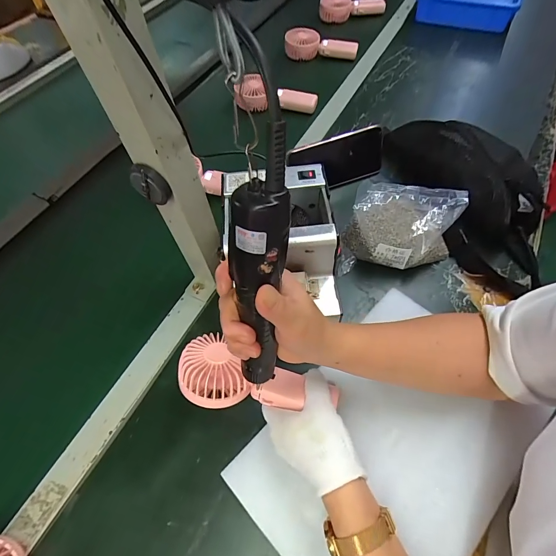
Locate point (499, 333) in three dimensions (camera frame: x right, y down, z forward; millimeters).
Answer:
(212, 53, 316)

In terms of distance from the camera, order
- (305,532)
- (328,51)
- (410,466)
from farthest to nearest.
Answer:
(328,51) → (410,466) → (305,532)

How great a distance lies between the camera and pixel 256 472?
0.359m

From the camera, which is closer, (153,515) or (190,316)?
(153,515)

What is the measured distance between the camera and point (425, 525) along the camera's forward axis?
33.6cm

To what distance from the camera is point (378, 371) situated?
13.01 inches

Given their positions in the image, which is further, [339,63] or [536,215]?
[339,63]

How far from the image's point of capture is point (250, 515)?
1.120 ft

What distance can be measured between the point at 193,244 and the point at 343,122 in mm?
446

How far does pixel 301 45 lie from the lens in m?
0.795

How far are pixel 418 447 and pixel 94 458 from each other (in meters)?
0.372

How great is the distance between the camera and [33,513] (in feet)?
1.169

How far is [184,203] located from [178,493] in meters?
0.316

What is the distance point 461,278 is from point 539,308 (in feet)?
0.582

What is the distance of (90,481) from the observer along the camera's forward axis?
373mm

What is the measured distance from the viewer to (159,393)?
1.387 ft

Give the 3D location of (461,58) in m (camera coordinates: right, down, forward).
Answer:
(0.437, -0.522, 0.786)

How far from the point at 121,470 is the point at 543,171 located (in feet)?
2.575

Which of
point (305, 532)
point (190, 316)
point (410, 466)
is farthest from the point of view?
point (190, 316)

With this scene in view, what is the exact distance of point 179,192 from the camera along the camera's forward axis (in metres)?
0.337

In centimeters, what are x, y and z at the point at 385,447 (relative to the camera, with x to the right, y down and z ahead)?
(12.3, 19.4, 37.7)

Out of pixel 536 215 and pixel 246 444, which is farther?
pixel 536 215

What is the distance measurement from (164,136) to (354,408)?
35.4 cm
